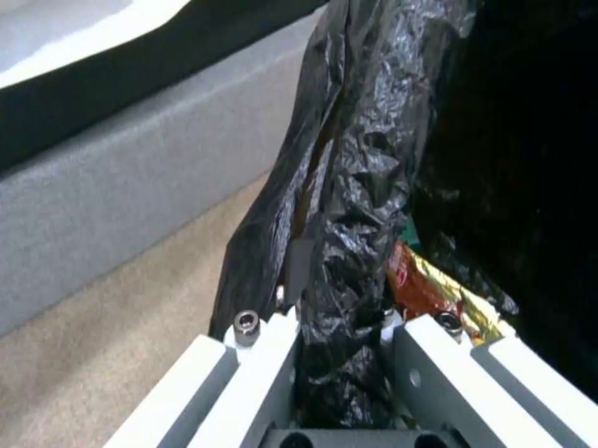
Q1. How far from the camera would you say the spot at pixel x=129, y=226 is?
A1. 0.388 meters

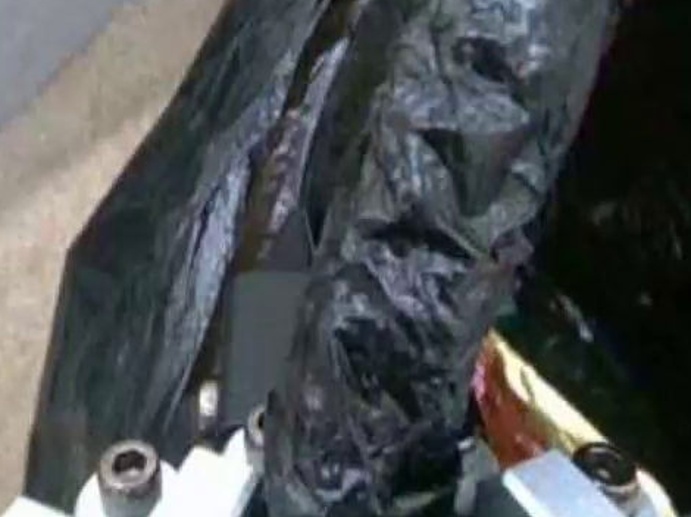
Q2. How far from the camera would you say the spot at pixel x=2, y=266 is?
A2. 0.481 meters

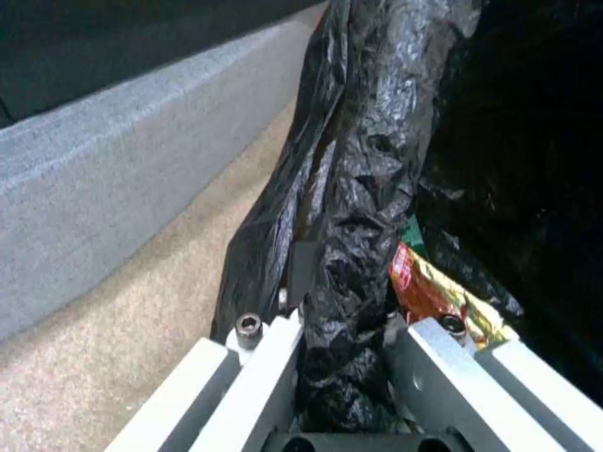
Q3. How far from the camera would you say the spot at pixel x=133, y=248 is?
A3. 0.434 meters

